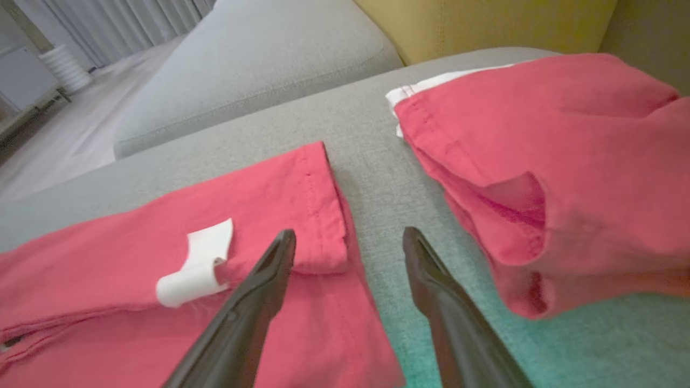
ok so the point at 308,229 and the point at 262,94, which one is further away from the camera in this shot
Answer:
the point at 262,94
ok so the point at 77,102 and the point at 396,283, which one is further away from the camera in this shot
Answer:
the point at 77,102
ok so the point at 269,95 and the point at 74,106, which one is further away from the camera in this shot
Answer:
the point at 74,106
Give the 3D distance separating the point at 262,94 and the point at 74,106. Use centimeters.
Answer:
around 270.5 centimeters
